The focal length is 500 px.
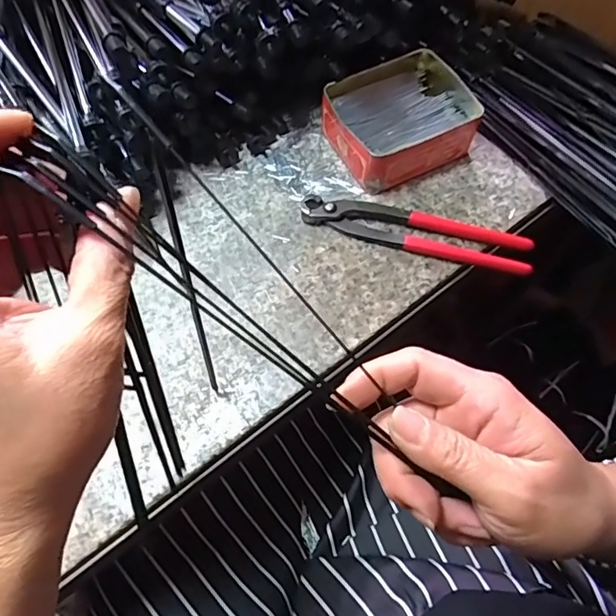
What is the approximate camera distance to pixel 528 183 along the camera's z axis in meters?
0.466

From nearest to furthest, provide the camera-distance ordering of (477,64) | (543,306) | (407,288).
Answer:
(407,288)
(477,64)
(543,306)

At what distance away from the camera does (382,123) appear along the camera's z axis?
469 mm

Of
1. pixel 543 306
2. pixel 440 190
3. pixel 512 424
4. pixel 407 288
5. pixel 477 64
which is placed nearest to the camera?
pixel 512 424

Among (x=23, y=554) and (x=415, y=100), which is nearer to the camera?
(x=23, y=554)

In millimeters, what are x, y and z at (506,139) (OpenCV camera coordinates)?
(194, -164, 491)

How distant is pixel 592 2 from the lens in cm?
51.8

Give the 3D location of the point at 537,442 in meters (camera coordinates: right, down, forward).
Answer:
(0.090, 0.053, 0.197)

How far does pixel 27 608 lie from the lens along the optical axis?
0.164 metres

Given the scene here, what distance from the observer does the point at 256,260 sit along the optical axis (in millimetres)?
430

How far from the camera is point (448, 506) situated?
0.217 metres

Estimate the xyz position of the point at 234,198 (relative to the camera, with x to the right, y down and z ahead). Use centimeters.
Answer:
(-6.7, -10.0, 45.9)

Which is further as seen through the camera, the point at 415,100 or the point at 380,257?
the point at 415,100

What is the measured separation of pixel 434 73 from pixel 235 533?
0.496 m

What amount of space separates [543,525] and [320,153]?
0.381 meters

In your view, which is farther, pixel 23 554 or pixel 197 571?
pixel 197 571

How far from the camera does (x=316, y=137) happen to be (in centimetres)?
49.1

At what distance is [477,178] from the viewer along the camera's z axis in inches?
18.59

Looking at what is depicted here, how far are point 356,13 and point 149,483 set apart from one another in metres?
0.406

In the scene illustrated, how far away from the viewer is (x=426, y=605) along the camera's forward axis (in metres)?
0.387

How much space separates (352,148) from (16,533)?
37.9cm

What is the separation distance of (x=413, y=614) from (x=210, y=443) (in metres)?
0.205

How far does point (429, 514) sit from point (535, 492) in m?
0.041
